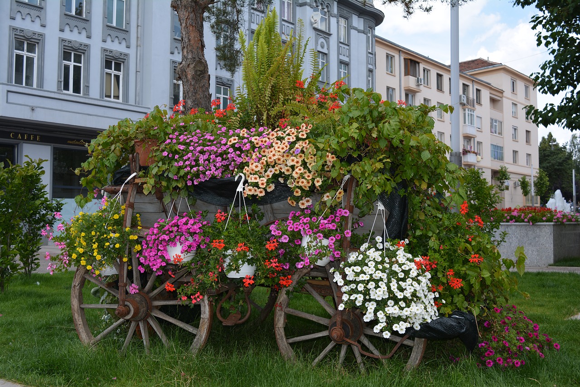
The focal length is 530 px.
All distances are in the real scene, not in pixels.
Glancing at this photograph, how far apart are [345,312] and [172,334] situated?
1.70m

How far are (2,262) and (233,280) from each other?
4.76m

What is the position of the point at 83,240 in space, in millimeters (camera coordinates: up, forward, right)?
(-337, 3789, -1489)

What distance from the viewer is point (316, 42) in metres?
27.3

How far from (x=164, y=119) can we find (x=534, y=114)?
7.19 metres

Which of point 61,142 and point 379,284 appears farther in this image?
point 61,142

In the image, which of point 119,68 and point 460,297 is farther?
point 119,68

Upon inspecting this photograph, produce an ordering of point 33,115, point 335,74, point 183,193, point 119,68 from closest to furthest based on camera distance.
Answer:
1. point 183,193
2. point 33,115
3. point 119,68
4. point 335,74

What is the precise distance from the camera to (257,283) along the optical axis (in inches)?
139

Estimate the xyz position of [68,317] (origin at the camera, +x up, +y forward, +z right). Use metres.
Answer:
(-1.30, 5.48, -2.31)

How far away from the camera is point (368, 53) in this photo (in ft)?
102

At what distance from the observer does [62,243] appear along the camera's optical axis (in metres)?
4.04

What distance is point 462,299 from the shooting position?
134 inches

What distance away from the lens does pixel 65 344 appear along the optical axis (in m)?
4.10

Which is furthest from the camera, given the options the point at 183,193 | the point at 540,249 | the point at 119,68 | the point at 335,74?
the point at 335,74

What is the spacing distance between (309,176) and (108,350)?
77.5 inches

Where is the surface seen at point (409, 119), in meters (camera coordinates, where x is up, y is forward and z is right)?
(0.46, 3.29, 0.75)

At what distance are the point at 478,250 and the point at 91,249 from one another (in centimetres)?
272

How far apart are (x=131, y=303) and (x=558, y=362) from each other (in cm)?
313

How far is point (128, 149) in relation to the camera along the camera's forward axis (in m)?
3.99

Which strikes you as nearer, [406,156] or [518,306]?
[406,156]

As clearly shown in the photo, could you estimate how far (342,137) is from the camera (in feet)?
10.6

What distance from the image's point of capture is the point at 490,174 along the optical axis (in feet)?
150
